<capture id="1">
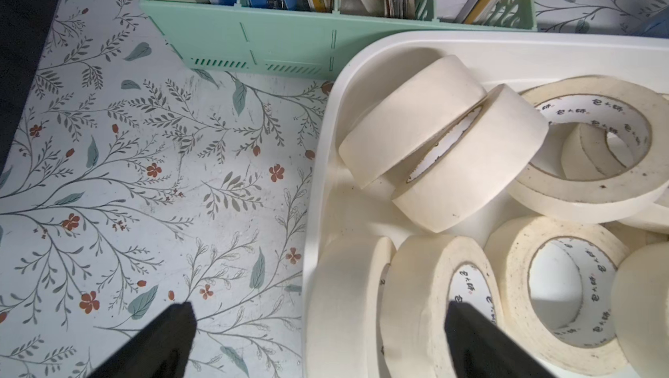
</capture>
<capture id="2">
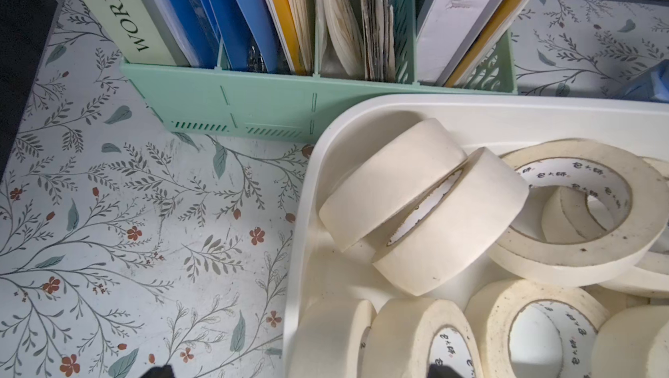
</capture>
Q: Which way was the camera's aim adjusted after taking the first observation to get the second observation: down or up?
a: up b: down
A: a
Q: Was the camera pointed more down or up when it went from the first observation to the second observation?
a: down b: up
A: b
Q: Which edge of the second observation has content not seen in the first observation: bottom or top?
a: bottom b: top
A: b
